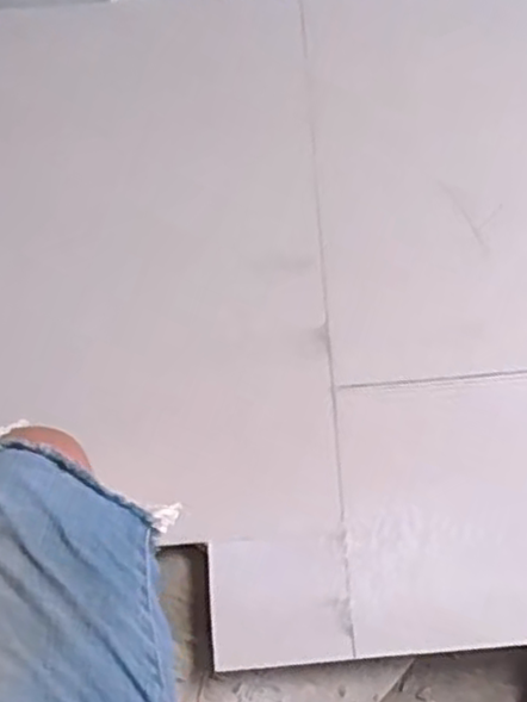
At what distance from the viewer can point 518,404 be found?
0.650 meters

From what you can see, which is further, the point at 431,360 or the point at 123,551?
the point at 431,360

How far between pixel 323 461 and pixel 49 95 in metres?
0.396

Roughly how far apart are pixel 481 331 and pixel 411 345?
5.7 cm

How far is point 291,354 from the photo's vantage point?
2.248 ft

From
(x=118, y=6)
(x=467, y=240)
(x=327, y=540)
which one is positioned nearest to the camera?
(x=327, y=540)

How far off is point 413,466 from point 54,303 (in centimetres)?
32.2

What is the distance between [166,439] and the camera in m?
0.671

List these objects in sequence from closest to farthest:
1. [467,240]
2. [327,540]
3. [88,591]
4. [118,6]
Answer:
[88,591] < [327,540] < [467,240] < [118,6]

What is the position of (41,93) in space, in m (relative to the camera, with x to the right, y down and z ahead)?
(-0.189, -0.219, 0.760)

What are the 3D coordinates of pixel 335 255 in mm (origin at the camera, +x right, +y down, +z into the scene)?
(61, -79, 708)

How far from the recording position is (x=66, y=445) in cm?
58.1

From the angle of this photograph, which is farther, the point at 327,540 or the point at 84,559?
the point at 327,540

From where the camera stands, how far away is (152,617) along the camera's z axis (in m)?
0.515

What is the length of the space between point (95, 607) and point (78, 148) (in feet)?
1.368

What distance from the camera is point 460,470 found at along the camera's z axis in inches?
25.26

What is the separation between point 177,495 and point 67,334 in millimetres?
162

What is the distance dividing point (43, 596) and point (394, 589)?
271mm

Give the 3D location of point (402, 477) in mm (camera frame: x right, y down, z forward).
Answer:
(109, 99, 645)

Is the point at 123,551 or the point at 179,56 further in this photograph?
the point at 179,56

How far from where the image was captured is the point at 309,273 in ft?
2.313

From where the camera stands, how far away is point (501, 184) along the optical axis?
71.6 centimetres

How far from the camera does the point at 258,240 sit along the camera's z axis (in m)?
0.719
